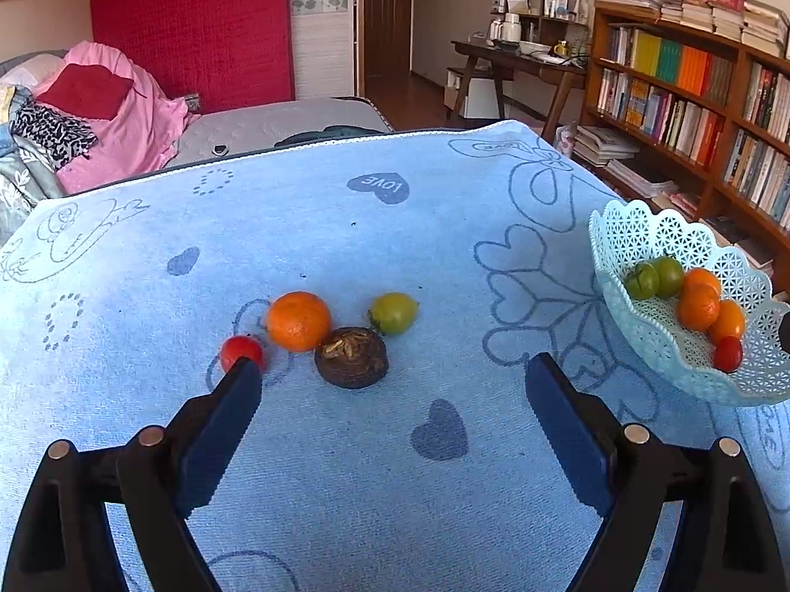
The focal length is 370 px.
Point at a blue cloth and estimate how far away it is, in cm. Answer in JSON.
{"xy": [415, 504], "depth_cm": 15.0}
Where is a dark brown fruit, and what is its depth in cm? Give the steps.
Pixel: (352, 355)
Endpoints: (315, 364), (385, 352)
Size in the image = √((385 − 315)² + (364 − 352)²) = 71 px
Actual size ≈ 4.0 cm
Distance = focal length × actual size / size in the image = 370 × 4.0 / 71 = 20.8 cm
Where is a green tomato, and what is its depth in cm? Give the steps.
Pixel: (392, 312)
Endpoints: (372, 303), (412, 322)
Size in the image = √((412 − 372)² + (322 − 303)²) = 44 px
Actual size ≈ 2.8 cm
Distance = focal length × actual size / size in the image = 370 × 2.8 / 44 = 23.5 cm
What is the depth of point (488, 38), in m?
1.998
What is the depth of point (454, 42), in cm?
229.6
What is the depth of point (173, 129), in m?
1.599
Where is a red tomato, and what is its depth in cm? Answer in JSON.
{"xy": [246, 344], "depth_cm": 19.6}
